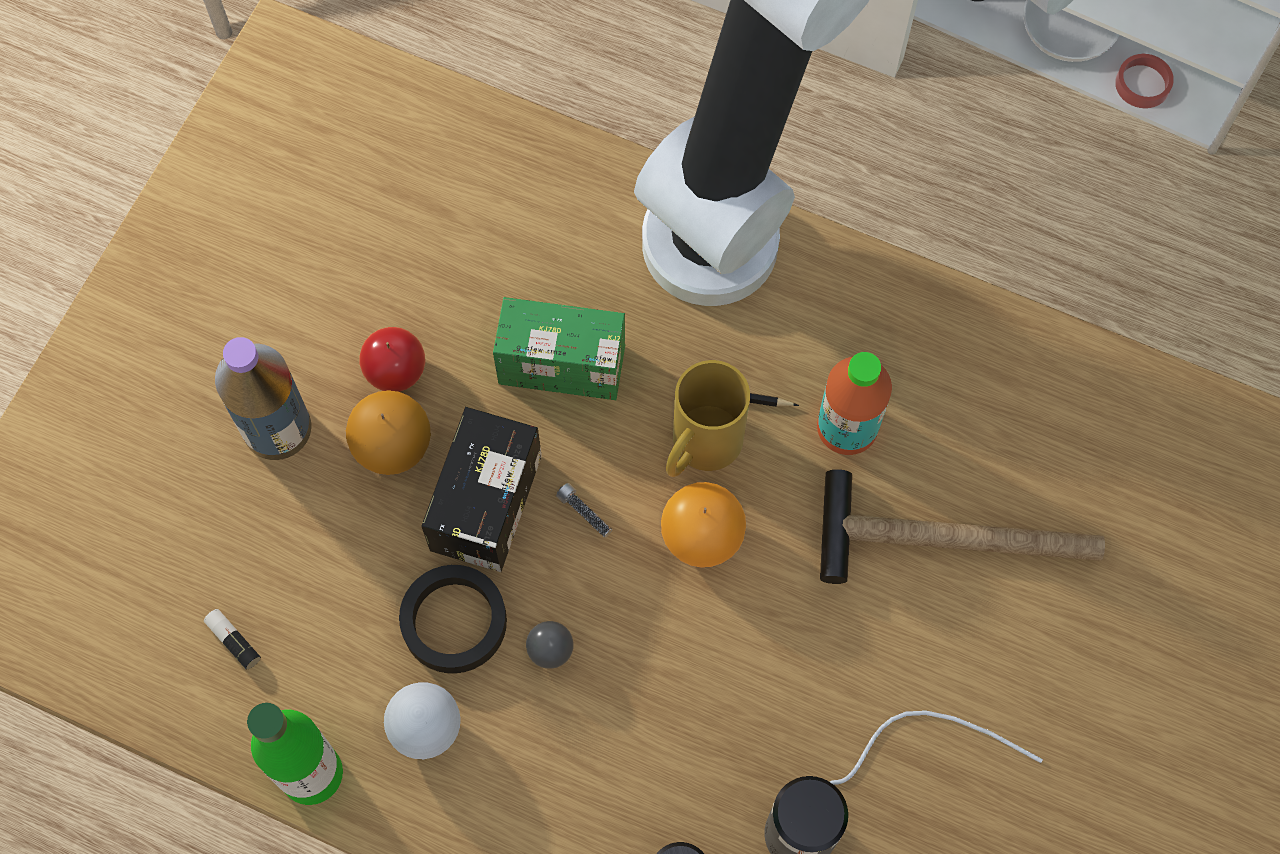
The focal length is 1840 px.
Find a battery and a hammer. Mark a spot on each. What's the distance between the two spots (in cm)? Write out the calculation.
Battery: pixel (232, 639), depth ≈ 176.5 cm
Hammer: pixel (931, 534), depth ≈ 179.8 cm
Offset in the image plane ≈ 68.3 cm
Depth offset = 179.8 − 176.5 = 3.3 cm
Distance = √(offset in the image plane² + depth offset²) = √(68.3² + 3.3²) = 68.4 cm
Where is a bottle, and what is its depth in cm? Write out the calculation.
Position in the image: (262, 399)
Edge pixels: (229, 413), (294, 381)
Apparent size = √((294 − 229)² + (413 − 381)²) = 72 px
True size ≈ 6.7 cm
Depth = focal length × true size ÷ apparent size = 1840 × 6.7 ÷ 72 = 171.2 cm
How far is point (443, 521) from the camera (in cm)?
174.3
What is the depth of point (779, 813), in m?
1.603
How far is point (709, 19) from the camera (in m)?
3.151
